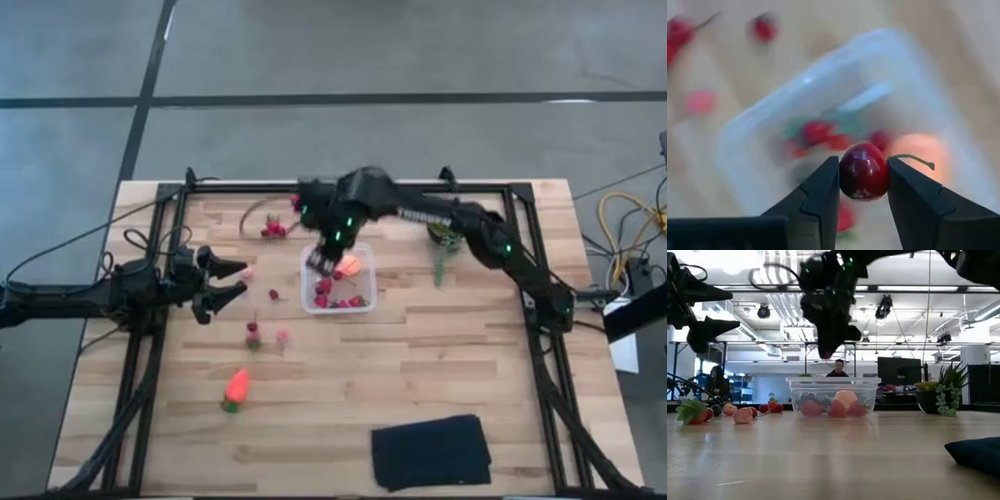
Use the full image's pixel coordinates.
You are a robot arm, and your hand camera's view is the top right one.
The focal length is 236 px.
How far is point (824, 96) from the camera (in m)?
0.245
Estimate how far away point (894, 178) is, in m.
0.092
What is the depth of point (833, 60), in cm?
23.9
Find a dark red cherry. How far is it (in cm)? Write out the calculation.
Location: (863, 164)
Edges: (864, 142), (864, 199)
Size in pixels = 199 − 142 = 57 px
Real size ≈ 2.5 cm
Depth = focal length × real size / size in pixels = 236 × 2.5 / 57 = 10.4 cm
